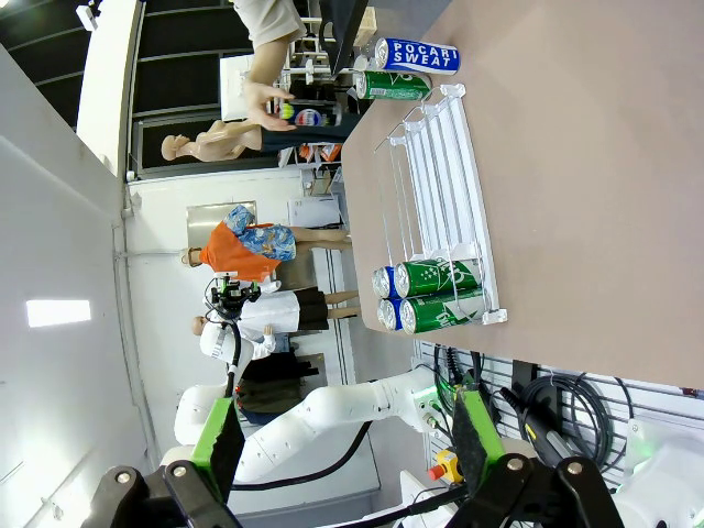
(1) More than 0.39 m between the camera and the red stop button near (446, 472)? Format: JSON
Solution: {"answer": true}
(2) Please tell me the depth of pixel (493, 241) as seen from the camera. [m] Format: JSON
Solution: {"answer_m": 0.579}
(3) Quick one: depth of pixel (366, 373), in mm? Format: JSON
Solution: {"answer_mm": 4368}
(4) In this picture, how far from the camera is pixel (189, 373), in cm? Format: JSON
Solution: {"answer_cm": 417.7}
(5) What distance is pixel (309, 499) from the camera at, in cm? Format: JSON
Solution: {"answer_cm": 465.2}
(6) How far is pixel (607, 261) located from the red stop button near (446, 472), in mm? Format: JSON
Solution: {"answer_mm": 807}
